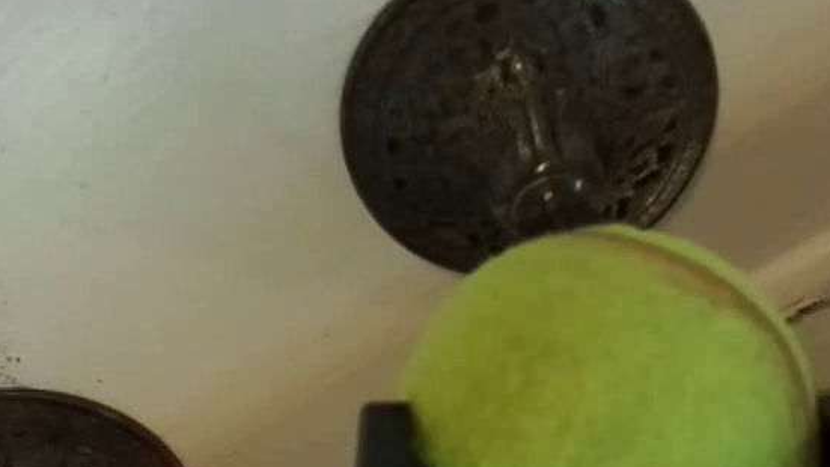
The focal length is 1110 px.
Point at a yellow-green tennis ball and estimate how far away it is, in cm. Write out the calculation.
Location: (609, 392)
Edges: (420, 450), (815, 420)
Size in the image = √((815 - 420)² + (450 - 420)²) = 396 px
True size ≈ 5.5 cm
Depth = focal length · true size / size in the image = 1110 · 5.5 / 396 = 15.4 cm
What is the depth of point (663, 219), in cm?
29.2
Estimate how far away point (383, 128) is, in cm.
26.0
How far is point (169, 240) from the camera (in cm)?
28.8
